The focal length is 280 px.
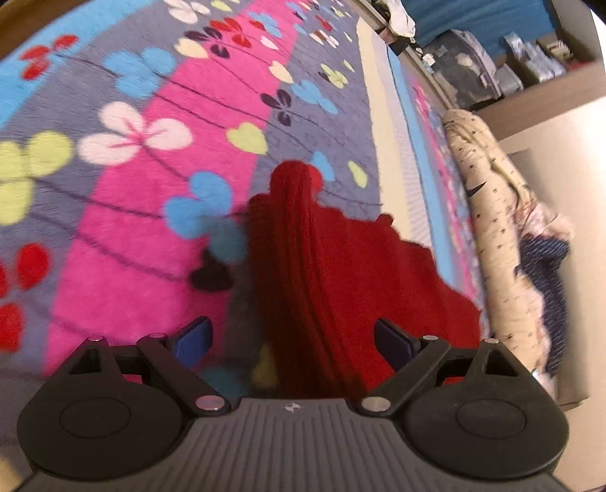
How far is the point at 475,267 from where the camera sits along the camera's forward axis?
2.802 feet

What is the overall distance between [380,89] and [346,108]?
0.311 metres

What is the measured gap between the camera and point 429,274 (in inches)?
13.84

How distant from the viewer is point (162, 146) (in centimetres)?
18.1

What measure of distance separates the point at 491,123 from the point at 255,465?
2.700 metres

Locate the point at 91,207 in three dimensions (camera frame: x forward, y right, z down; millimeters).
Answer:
(135, -122, -27)

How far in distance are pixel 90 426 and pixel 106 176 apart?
0.511 feet

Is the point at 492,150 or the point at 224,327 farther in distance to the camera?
the point at 492,150

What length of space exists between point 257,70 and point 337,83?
0.212 m

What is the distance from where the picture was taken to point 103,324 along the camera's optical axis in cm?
12.5

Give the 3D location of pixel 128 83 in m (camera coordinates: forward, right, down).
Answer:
(0.168, -0.135, -0.137)

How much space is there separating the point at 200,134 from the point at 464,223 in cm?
96.6

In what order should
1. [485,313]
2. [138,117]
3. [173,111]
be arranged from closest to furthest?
[138,117]
[173,111]
[485,313]

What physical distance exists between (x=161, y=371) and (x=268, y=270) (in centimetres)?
10.7

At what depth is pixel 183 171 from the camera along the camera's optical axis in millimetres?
189

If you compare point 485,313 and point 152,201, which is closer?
point 152,201

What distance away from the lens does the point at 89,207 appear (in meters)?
0.135

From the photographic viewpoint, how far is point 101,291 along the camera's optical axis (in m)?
0.129

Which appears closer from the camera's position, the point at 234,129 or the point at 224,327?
the point at 224,327

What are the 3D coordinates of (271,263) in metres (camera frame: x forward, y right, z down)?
(0.172, -0.014, 0.007)

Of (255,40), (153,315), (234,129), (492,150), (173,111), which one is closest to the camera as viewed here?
(153,315)

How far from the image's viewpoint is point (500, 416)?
45 millimetres

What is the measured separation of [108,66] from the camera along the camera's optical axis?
0.156 m
